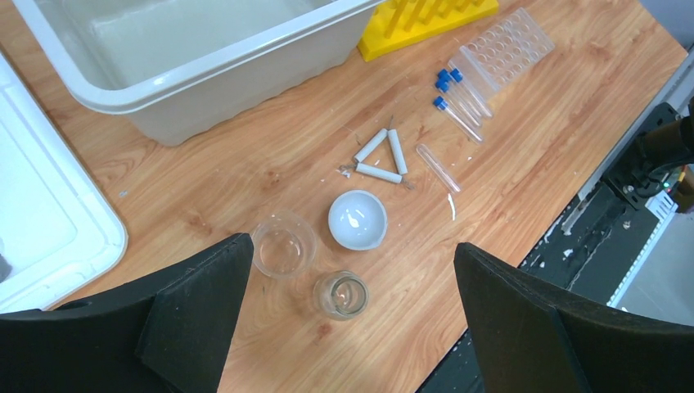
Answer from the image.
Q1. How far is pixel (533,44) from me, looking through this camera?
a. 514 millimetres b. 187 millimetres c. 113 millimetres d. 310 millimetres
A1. a

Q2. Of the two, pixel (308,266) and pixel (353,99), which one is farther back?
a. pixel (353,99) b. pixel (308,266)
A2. a

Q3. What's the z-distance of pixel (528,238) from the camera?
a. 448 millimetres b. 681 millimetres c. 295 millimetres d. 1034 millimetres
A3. a

